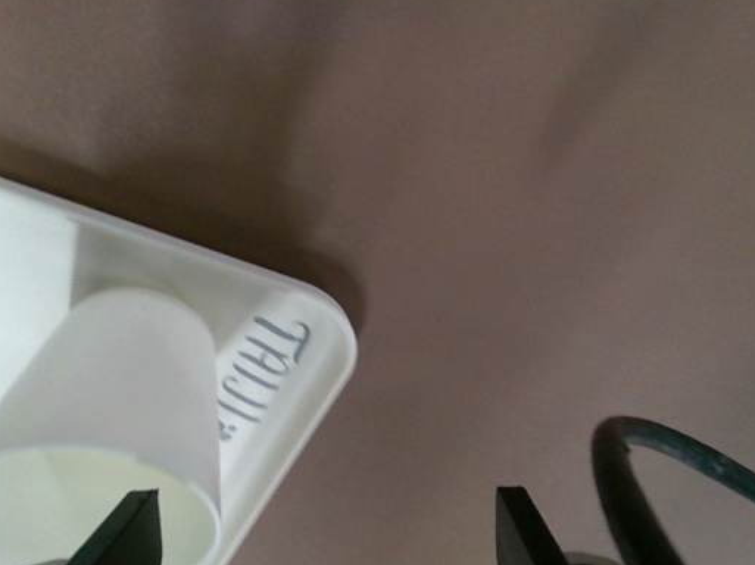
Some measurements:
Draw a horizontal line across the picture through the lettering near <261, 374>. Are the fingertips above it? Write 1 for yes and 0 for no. 0.
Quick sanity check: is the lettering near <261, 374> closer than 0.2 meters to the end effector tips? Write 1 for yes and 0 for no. 1
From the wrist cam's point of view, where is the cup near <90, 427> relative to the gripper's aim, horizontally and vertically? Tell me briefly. About 0.059 meters to the left and 0.027 meters up.
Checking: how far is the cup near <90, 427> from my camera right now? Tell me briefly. 0.144 meters or so.
